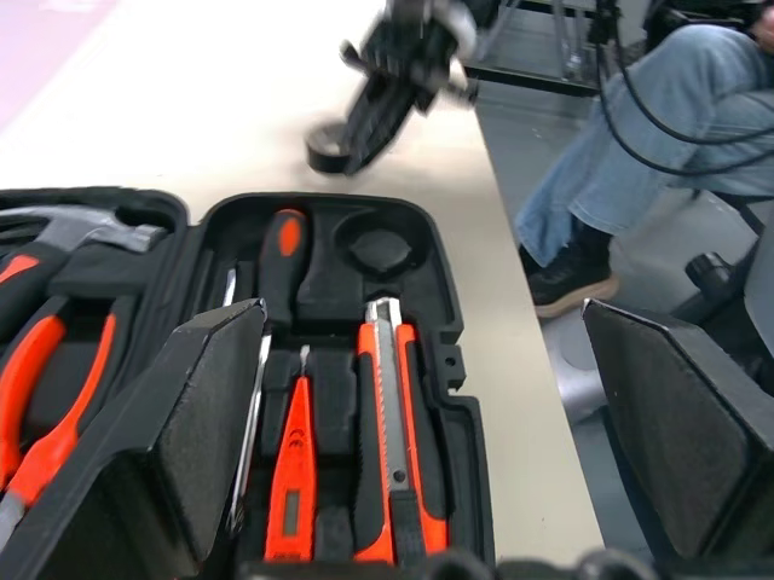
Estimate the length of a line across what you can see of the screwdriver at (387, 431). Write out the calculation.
Real span ≈ 3.2 cm
Opposite edges: (359, 431), (433, 431)
Span in the image = 433 - 359 = 74 px
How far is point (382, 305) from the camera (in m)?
0.260
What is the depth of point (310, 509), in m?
0.185
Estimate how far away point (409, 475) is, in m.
0.197
